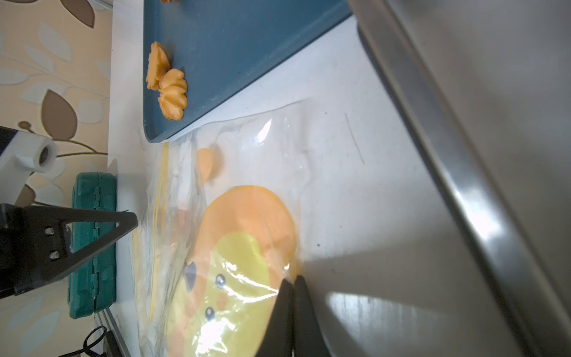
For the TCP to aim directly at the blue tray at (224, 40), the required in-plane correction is 5 cm to the left and 10 cm up.
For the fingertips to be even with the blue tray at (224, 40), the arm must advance 10 cm.
